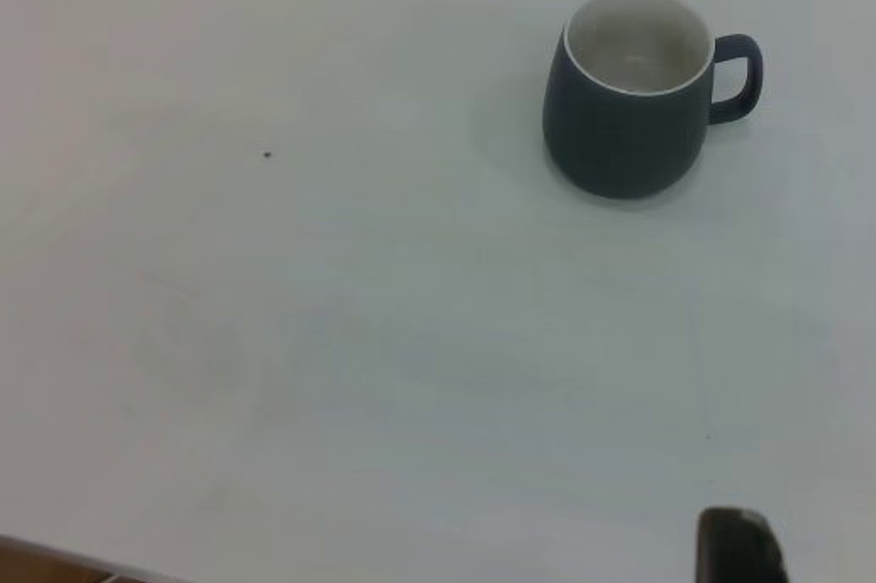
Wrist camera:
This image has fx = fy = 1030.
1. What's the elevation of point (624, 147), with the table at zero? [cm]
4.1 cm.
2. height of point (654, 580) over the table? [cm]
0.0 cm.
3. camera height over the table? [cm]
46.2 cm.
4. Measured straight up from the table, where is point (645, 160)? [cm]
3.1 cm.
